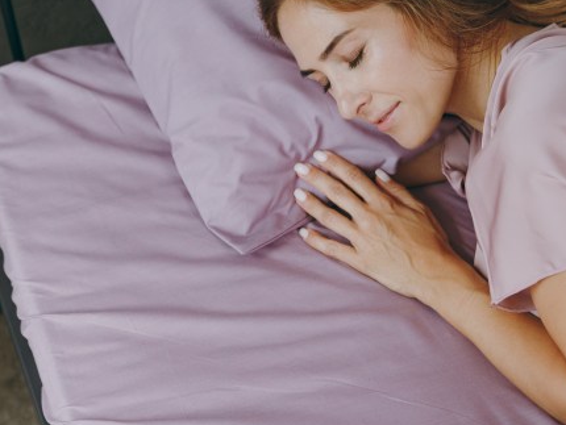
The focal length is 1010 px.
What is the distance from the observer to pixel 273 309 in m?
1.12

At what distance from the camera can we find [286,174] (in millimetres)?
1189

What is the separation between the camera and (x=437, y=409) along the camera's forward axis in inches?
41.0

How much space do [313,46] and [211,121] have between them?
0.16 meters

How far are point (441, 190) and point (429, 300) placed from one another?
0.70 ft

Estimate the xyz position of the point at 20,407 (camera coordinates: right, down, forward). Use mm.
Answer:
(-428, 317, 1634)

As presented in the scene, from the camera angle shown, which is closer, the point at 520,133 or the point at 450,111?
the point at 520,133

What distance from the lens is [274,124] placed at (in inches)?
46.3

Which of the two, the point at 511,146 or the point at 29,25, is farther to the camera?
the point at 29,25

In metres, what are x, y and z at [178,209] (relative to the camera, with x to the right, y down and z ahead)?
(-0.13, 0.00, 1.22)

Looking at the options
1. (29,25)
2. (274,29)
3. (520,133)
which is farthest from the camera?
(29,25)

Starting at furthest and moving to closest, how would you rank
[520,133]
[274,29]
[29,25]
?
[29,25] > [274,29] > [520,133]

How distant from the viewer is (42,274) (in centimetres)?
115

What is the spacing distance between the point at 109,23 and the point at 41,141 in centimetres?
17

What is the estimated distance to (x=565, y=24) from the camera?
45.0 inches

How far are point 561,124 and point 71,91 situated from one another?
650 mm

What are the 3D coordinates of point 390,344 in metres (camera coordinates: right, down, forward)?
(0.12, 0.14, 1.10)

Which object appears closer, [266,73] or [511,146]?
[511,146]

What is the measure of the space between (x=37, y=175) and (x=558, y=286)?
64cm

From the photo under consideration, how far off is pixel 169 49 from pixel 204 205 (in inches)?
7.7

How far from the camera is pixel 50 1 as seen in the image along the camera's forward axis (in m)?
1.65

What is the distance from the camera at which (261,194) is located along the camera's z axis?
1170mm

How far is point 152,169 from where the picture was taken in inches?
49.2
